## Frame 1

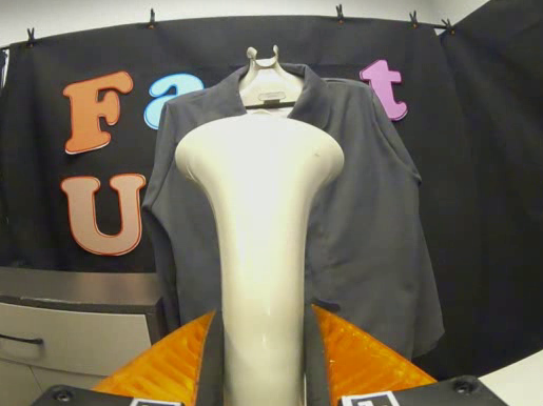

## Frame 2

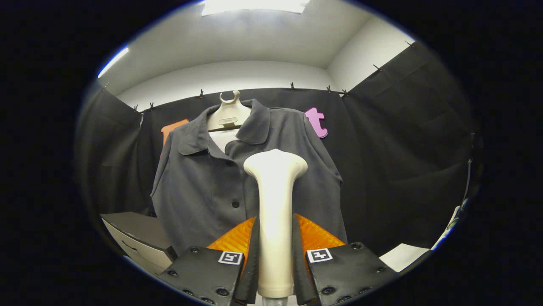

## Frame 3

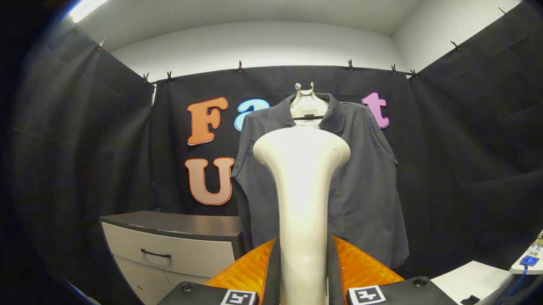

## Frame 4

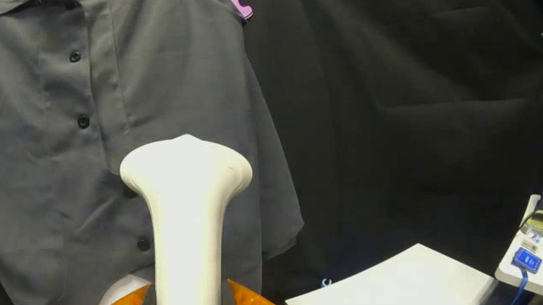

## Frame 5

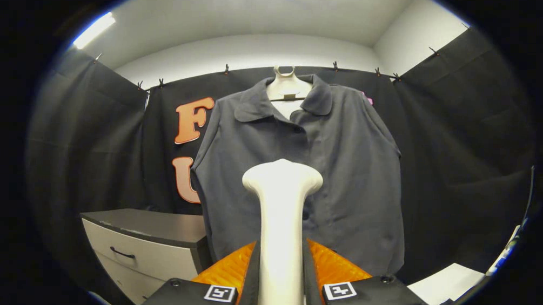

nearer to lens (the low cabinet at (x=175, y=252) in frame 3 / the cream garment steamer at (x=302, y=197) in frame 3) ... the cream garment steamer
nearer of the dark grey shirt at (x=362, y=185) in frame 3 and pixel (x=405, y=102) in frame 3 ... the dark grey shirt at (x=362, y=185) in frame 3
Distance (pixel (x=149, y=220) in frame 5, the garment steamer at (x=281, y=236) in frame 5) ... 22.6 in
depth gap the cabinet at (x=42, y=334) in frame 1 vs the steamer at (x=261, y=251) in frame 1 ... 12.7 in
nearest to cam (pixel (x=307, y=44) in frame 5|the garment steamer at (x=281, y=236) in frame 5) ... the garment steamer at (x=281, y=236) in frame 5
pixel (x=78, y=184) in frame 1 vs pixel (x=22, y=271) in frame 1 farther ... pixel (x=78, y=184) in frame 1
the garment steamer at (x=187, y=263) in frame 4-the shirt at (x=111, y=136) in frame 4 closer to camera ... the garment steamer
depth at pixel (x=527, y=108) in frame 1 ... 40.6 in
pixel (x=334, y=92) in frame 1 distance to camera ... 23.9 in
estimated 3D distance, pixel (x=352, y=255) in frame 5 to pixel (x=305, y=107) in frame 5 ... 15.2 in
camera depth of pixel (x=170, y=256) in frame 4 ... 4.5 in
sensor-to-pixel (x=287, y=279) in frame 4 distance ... 45.6 in
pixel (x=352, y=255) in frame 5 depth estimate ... 10.6 in
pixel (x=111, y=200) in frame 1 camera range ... 44.5 in
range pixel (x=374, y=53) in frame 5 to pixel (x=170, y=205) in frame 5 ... 125.7 in
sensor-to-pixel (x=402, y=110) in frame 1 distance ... 50.0 in
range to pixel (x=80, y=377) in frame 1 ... 18.2 in
